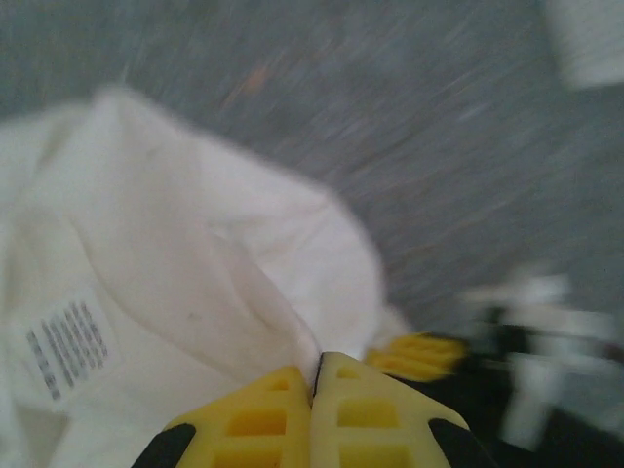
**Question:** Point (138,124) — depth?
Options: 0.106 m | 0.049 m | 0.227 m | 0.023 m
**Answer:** 0.227 m

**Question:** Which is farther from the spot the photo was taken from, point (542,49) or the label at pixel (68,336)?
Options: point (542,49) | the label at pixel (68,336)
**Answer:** point (542,49)

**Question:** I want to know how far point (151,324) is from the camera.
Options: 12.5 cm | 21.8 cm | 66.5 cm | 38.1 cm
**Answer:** 21.8 cm

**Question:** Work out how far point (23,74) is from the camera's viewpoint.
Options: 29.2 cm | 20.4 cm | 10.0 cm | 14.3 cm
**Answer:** 20.4 cm

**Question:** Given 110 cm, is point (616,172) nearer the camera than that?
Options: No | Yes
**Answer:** Yes

